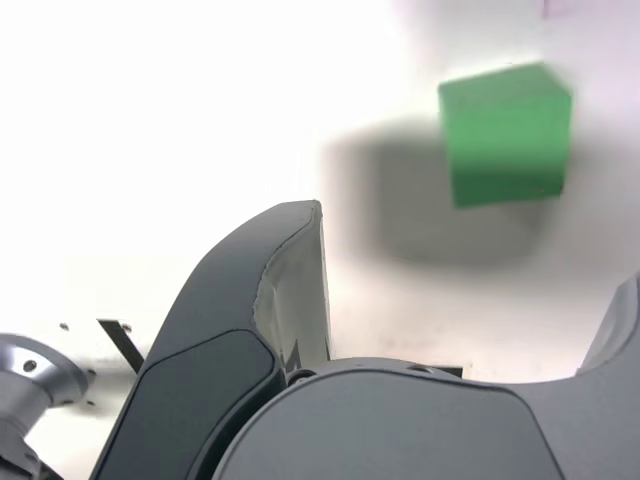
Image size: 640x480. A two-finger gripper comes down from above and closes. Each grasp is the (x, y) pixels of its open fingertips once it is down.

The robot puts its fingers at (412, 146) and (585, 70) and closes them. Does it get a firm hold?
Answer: Yes

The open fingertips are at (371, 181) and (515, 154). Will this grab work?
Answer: No

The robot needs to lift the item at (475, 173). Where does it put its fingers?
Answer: [[415, 142], [578, 110]]

